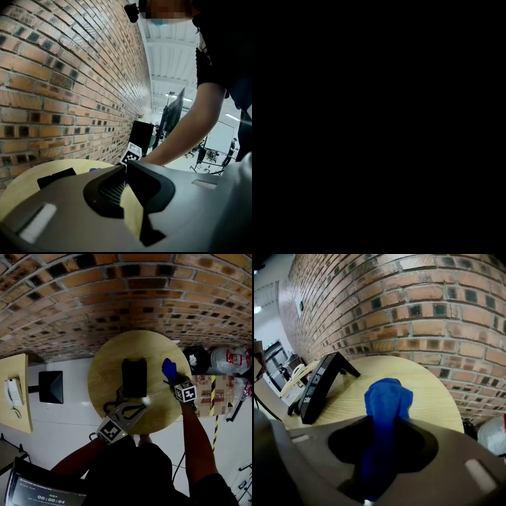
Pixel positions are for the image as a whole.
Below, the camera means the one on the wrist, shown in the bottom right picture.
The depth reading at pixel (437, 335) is 19.1 cm.
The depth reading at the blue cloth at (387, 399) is 10.5 cm.
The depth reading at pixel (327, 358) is 18.4 cm.
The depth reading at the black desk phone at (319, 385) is 15.0 cm.
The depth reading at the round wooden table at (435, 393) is 12.6 cm.
